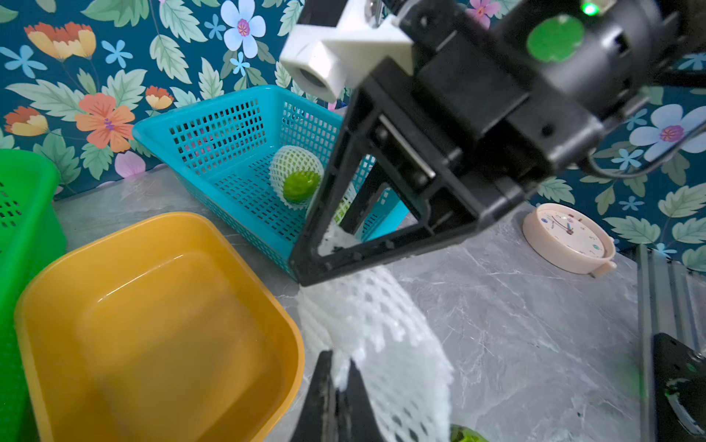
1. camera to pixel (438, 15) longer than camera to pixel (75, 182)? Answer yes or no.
no
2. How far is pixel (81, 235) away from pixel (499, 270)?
approximately 61.3 cm
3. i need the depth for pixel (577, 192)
approximately 53.8 cm
